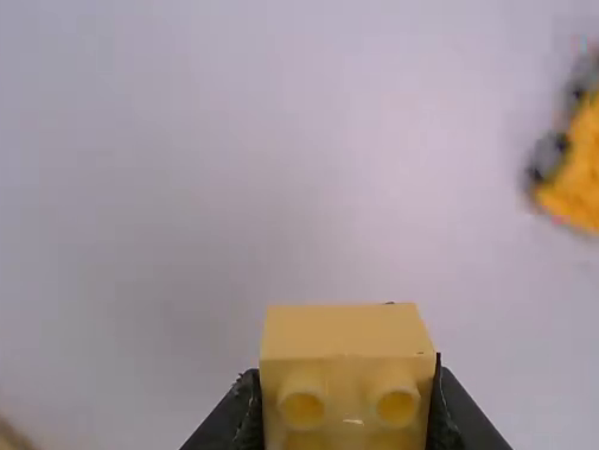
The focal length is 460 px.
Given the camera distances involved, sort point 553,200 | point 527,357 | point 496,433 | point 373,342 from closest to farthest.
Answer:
point 496,433, point 373,342, point 553,200, point 527,357

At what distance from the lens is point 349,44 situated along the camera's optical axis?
240 mm

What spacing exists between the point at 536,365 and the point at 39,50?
12.55 inches

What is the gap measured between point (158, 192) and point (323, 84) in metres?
0.104

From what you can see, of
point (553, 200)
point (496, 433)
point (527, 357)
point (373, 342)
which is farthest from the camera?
point (527, 357)

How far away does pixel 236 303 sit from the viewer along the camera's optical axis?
0.846 feet

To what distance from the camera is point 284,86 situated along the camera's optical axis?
0.800 feet

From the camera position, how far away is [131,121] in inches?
9.82

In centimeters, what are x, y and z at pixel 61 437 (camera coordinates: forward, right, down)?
(27.1, -13.5, 12.1)

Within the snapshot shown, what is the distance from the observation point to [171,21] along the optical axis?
0.797 ft

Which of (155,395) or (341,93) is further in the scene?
(155,395)

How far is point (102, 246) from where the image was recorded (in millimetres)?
257

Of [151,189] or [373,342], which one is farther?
[151,189]

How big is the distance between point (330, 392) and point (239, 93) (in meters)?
0.193

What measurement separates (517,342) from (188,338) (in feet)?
0.610

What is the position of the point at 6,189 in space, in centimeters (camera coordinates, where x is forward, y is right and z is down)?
(25.6, -15.5, -1.9)

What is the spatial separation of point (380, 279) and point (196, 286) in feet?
0.331

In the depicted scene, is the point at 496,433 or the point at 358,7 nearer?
the point at 496,433

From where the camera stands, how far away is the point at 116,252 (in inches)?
10.13

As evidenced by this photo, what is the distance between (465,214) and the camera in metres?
0.247

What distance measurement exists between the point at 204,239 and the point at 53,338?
10.2 cm

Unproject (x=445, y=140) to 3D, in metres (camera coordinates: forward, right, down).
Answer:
(0.243, 0.078, -0.045)

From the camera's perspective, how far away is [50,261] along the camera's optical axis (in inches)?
10.22
